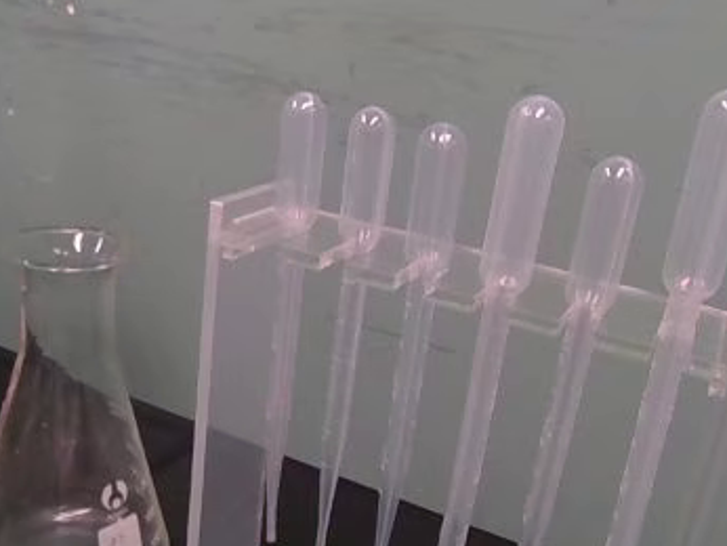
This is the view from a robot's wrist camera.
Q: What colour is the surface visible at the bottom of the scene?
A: The surface at the bottom is black.
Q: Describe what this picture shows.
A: A clear plastic stand holds a row of translucent plastic pipettes, with a conical glass flask to the left and a plain grey-green background behind them.
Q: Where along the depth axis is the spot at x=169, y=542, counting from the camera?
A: 15.4 inches
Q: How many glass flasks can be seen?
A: There is one glass flask.
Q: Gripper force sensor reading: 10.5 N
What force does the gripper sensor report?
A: The gripper force sensor reports 10.5 N.
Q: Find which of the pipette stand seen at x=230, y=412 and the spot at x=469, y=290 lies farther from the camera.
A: the pipette stand seen at x=230, y=412
